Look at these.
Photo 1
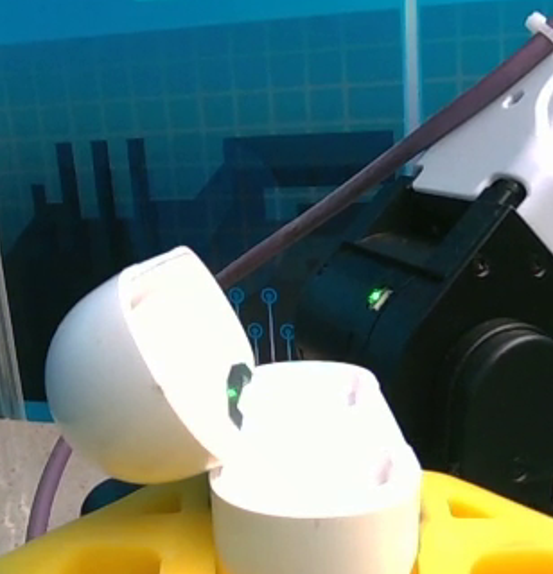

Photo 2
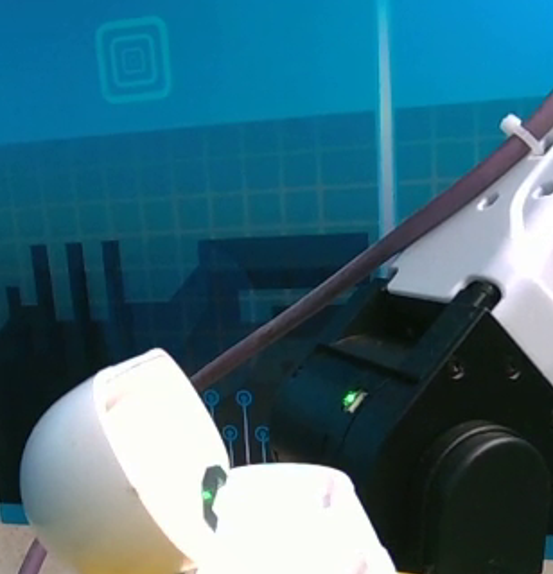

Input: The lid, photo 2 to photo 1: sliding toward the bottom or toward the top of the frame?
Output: toward the top
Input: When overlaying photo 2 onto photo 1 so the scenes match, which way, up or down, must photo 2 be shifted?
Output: up
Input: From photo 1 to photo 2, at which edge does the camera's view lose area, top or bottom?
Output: bottom
